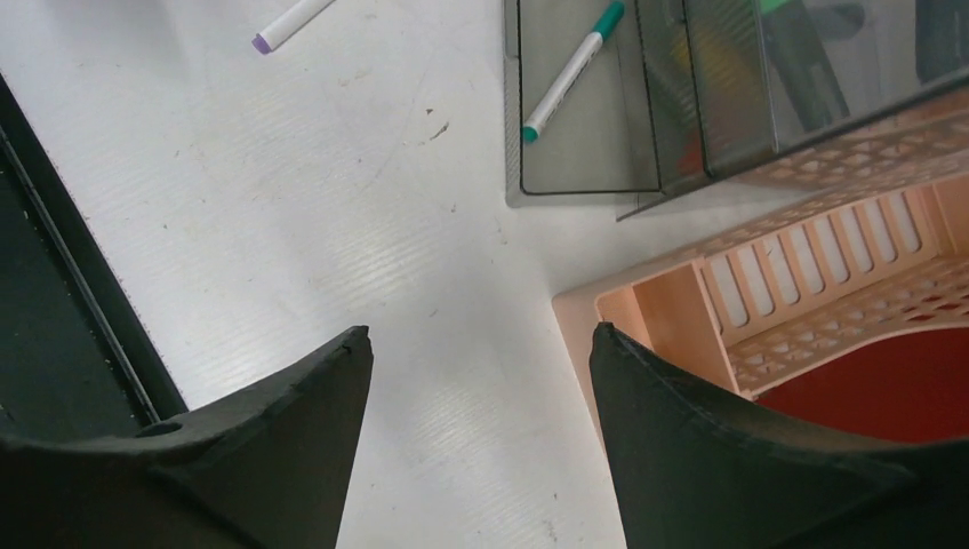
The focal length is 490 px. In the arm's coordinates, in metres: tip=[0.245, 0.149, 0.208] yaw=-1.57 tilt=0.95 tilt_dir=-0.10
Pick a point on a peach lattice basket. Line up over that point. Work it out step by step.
Peach lattice basket: at (686, 297)
Going straight down, the gripper lands at: (444, 321)
Offset right in the image ≈ 0.139 m
Offset up in the image ≈ 0.014 m
Image right, in the arm's axes = (cos(yaw), sin(yaw)) = (cos(-1.57), sin(-1.57)) = (0.001, -1.000)
Image up, in the arm's axes = (-sin(yaw), cos(yaw)) = (1.000, 0.001)
Move = offset right * image right + offset up * image up = 0.139 * (0.001, -1.000) + 0.014 * (1.000, 0.001) = (0.014, -0.139) m
New position = tip + move = (0.245, 0.149) + (0.014, -0.139) = (0.259, 0.010) m
Length of the move = sqrt(0.014^2 + (-0.139)^2) = 0.140 m
Already lined up (within 0.02 m)? 0.140 >= 0.02, so no
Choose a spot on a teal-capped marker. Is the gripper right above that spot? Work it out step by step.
Teal-capped marker: at (571, 71)
Going straight down, the gripper lands at: (444, 321)
Offset right in the image ≈ 0.087 m
Offset up in the image ≈ 0.174 m
Image right, in the arm's axes = (cos(yaw), sin(yaw)) = (cos(-1.57), sin(-1.57)) = (0.001, -1.000)
Image up, in the arm's axes = (-sin(yaw), cos(yaw)) = (1.000, 0.001)
Move = offset right * image right + offset up * image up = 0.087 * (0.001, -1.000) + 0.174 * (1.000, 0.001) = (0.174, -0.087) m
New position = tip + move = (0.245, 0.149) + (0.174, -0.087) = (0.419, 0.062) m
Length of the move = sqrt(0.174^2 + (-0.087)^2) = 0.195 m
Lined up (within 0.02 m)? 0.195 >= 0.02, so no
